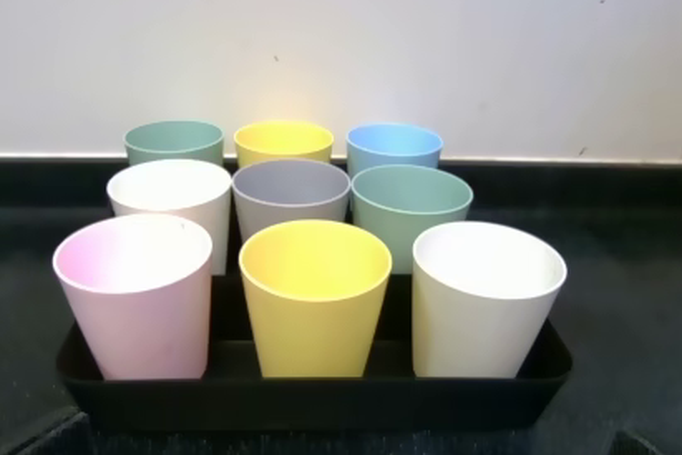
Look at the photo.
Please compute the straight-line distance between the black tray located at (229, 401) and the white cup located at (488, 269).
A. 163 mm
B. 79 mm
A.
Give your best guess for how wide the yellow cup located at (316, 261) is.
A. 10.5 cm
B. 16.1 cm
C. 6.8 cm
C.
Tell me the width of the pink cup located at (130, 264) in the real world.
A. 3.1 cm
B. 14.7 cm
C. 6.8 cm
C.
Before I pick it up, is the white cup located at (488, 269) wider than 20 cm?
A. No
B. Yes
A.
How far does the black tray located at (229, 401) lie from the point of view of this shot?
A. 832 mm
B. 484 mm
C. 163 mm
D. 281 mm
D.
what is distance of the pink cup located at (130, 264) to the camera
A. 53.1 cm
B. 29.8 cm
B.
